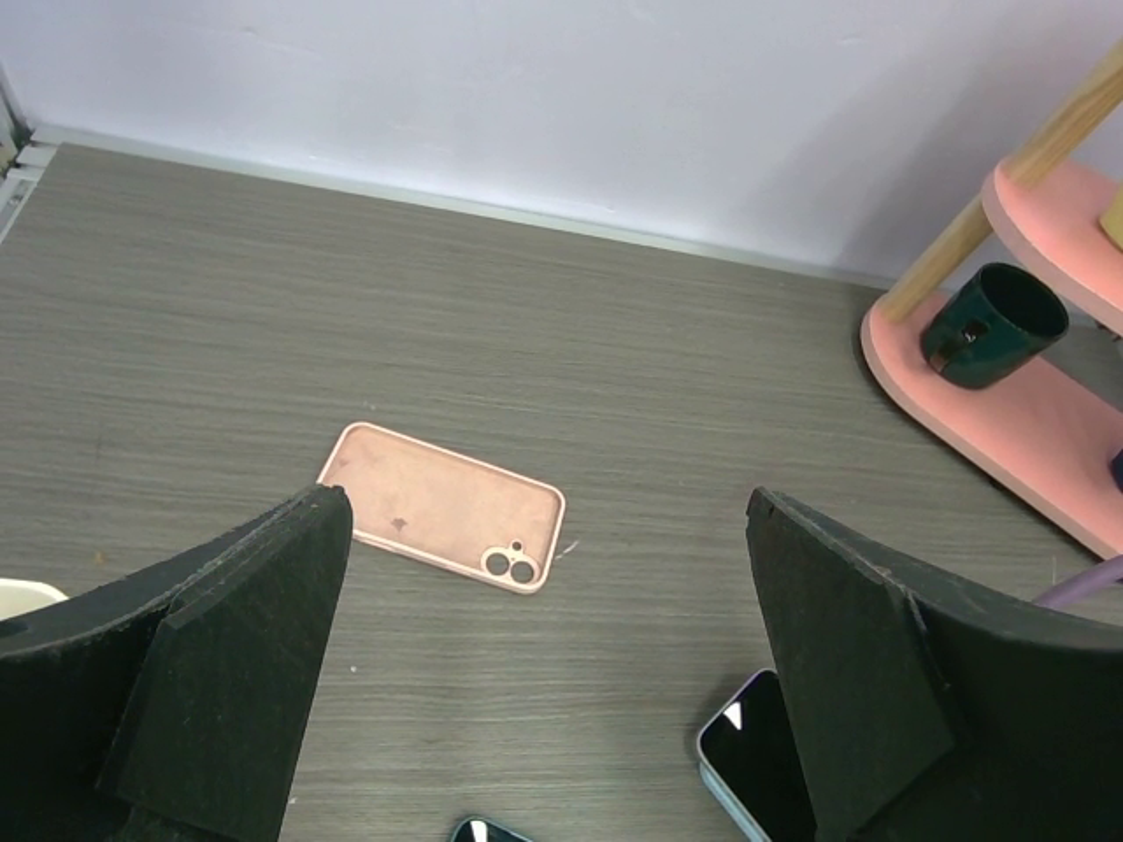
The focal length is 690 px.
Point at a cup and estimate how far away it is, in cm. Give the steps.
Position in the image: (1004, 316)
Edge pixels: (957, 294), (1025, 362)
Size in pixels = sqrt((1025 - 957)^2 + (362 - 294)^2) = 96 px
Physical size ≈ 8.3 cm
Distance = focal length * physical size / size in pixels = 690 * 8.3 / 96 = 59.7 cm
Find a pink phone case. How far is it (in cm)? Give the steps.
Position in the image: (430, 504)
Edge pixels: (323, 468), (554, 545)
Size in pixels = sqrt((554 - 323)^2 + (545 - 468)^2) = 243 px
Physical size ≈ 16.6 cm
Distance = focal length * physical size / size in pixels = 690 * 16.6 / 243 = 47.1 cm
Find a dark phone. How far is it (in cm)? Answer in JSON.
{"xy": [746, 744], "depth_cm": 41.3}
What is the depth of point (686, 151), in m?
0.64
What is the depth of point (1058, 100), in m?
0.60
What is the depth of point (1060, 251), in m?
0.50
